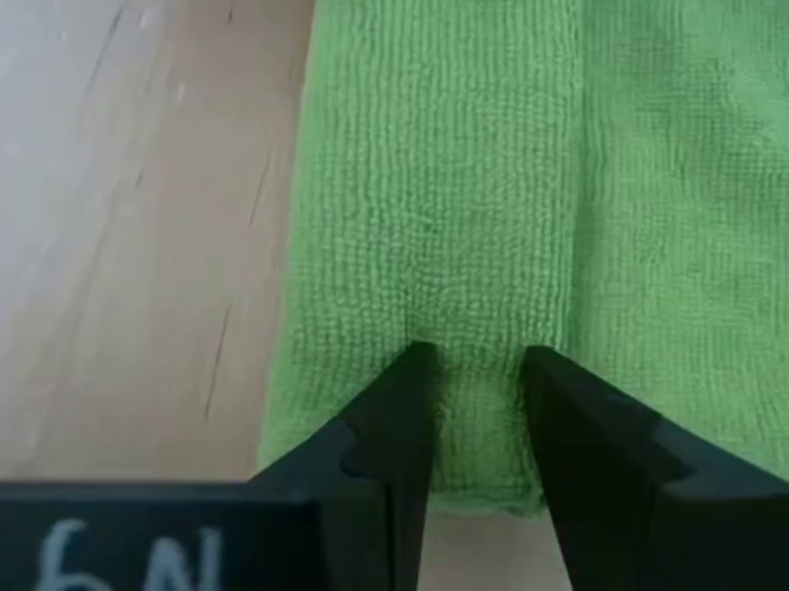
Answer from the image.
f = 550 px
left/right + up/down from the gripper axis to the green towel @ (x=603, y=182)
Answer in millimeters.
32 millimeters to the right, then 34 millimeters up.
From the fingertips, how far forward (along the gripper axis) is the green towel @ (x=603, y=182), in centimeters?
Around 3 centimeters.
